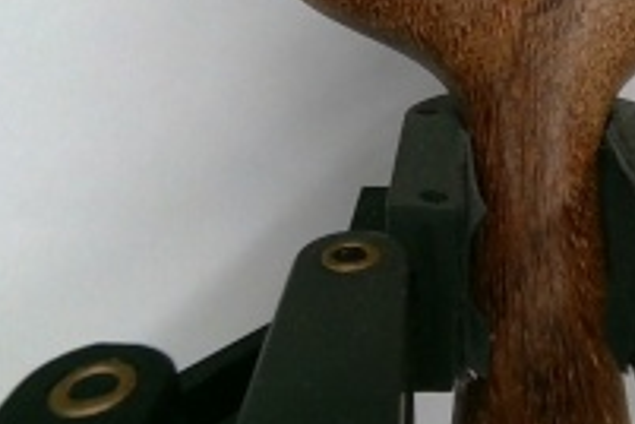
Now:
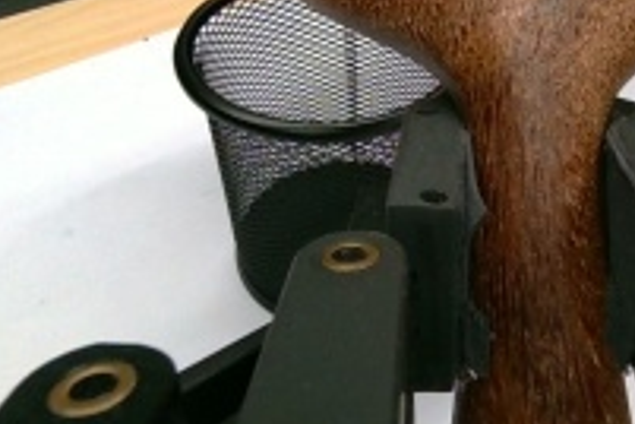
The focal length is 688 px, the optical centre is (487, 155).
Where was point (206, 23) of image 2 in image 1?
out of view
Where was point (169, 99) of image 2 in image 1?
out of view
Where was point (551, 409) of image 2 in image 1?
moved
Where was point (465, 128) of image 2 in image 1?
on the gripper
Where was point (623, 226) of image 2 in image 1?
on the gripper
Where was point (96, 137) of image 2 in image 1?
out of view
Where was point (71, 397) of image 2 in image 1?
on the gripper
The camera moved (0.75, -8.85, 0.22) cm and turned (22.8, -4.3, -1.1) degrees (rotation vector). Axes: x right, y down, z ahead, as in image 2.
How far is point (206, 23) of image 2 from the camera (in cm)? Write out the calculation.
Match in image 1: out of view, so can't triangulate
Estimated depth ≈ 21.7 cm
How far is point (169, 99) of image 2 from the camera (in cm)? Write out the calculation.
Match in image 1: out of view, so can't triangulate
Estimated depth ≈ 33.3 cm
